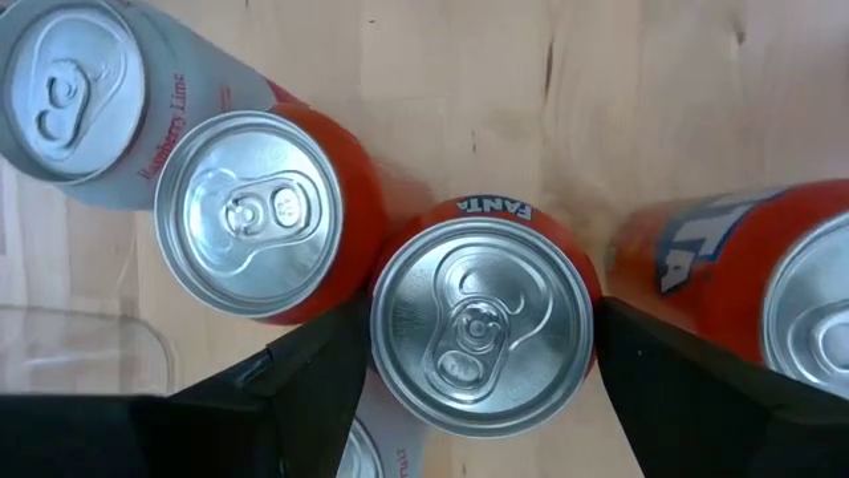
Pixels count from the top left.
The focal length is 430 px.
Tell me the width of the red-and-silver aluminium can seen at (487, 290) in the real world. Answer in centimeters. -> 5.1 centimeters
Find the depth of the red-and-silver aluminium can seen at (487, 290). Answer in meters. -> 0.099 meters
